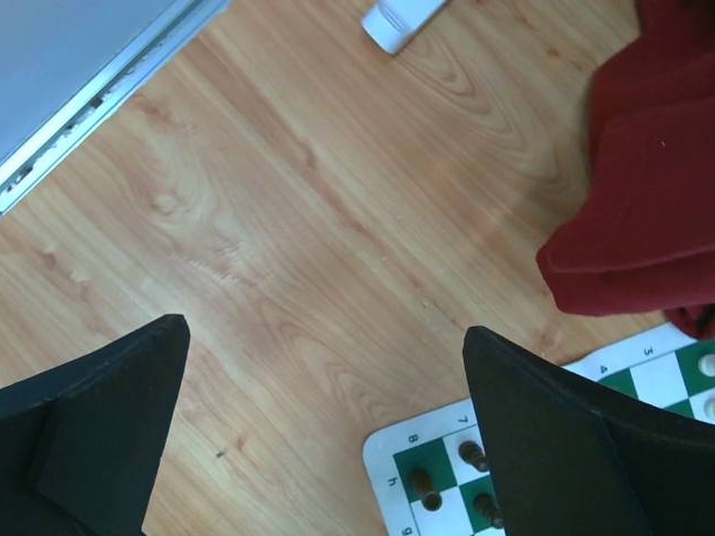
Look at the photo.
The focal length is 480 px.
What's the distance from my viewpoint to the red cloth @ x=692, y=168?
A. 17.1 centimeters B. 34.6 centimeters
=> A
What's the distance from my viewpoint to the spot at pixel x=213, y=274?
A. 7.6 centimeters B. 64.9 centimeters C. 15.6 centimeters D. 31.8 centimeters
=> D
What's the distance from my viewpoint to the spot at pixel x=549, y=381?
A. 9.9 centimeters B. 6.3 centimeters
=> A
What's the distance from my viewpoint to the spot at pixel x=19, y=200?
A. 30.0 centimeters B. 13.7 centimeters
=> A
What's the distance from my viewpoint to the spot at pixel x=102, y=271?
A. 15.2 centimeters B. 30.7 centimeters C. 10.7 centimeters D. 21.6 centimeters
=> B
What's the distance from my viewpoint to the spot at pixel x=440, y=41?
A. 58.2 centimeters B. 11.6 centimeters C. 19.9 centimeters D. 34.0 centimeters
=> D
